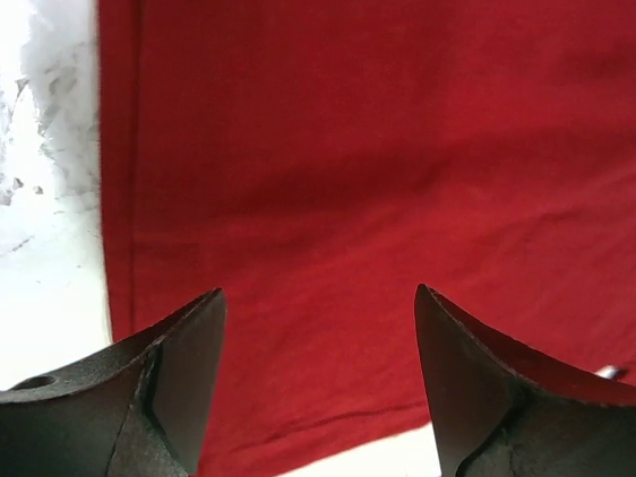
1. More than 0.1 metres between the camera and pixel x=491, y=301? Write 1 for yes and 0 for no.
1
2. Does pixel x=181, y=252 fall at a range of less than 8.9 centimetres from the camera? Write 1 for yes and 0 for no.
0
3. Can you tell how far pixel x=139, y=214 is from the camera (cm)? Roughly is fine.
15 centimetres
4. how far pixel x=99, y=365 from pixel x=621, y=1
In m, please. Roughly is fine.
0.22 metres
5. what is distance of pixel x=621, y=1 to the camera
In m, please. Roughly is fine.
0.18 metres
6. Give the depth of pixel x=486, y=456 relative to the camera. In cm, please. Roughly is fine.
8 centimetres
